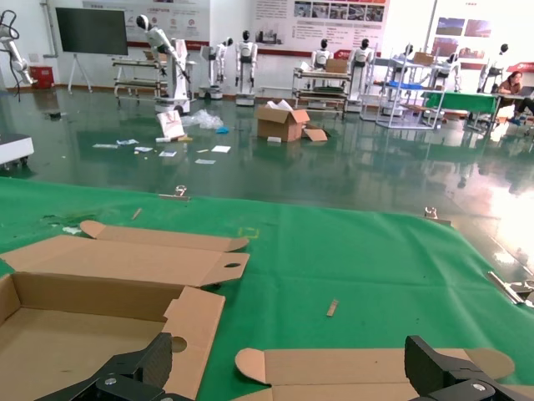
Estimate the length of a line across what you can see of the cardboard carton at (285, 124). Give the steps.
Physical size ≈ 58.4 cm
Opposite edges: (258, 122), (302, 126)
Size in the image = √((302 - 258)² + (126 - 122)²) = 44 px
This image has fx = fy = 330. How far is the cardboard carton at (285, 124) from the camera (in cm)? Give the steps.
Depth = focal length × physical size / size in the image = 330 × 58.4 / 44 = 438.0 cm
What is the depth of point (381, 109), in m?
5.80
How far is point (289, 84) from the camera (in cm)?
633.1
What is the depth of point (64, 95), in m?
5.82
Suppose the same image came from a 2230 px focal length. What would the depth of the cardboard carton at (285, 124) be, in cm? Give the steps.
Depth = focal length × physical size / size in the image = 2230 × 58.4 / 44 = 2959.8 cm
